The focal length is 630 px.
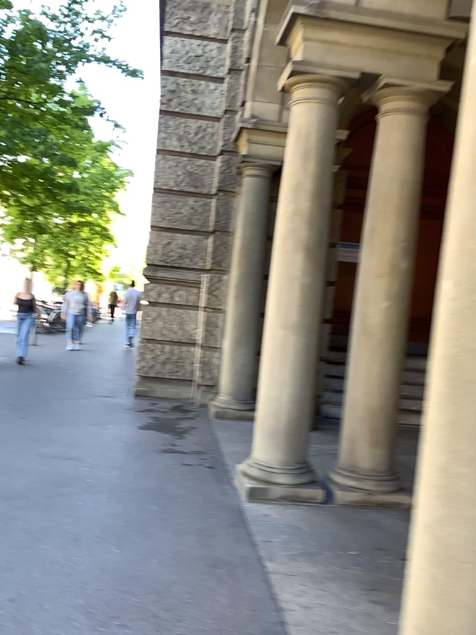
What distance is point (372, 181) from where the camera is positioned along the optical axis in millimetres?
4709

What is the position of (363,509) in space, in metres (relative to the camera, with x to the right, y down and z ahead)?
(0.89, 1.35, 4.44)

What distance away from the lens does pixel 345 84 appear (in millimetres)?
4749

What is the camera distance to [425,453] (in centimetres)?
183

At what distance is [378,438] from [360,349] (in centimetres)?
67

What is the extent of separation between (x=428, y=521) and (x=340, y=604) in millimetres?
1483

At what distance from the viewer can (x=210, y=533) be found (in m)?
3.82

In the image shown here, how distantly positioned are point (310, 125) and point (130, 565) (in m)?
3.21

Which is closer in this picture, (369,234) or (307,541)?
(307,541)

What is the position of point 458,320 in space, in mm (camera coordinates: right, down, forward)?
(603, 8, 1736)

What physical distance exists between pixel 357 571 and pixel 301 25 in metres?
3.64

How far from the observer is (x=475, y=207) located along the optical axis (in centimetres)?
172

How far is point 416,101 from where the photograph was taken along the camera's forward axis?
4.74 meters

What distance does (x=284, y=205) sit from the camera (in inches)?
181

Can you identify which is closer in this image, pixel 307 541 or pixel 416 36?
pixel 307 541

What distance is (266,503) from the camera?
4428 millimetres

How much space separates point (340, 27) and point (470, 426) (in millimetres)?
3696

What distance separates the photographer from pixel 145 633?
8.75 ft

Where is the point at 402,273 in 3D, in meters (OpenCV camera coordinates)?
(1.22, -0.33, 4.73)

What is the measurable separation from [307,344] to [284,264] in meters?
0.61
